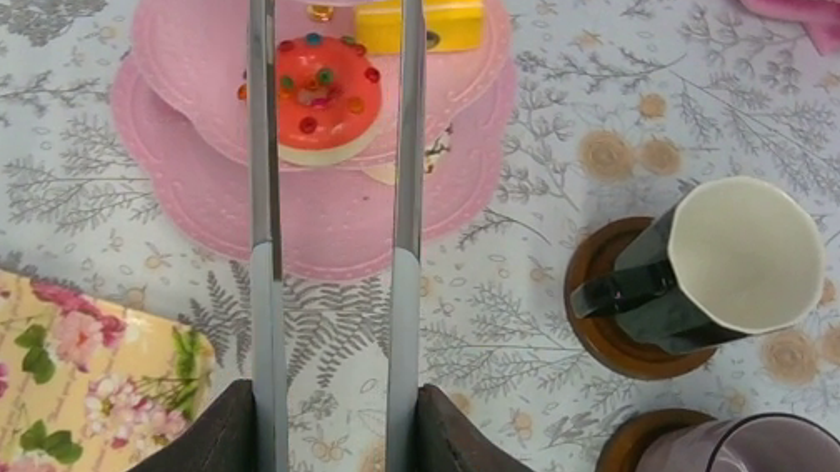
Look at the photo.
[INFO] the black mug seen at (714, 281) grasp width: 0.07 m.
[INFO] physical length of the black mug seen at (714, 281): 0.10 m.
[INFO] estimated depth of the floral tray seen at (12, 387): 0.43 m.
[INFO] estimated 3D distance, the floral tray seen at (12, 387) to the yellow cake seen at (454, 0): 0.33 m.
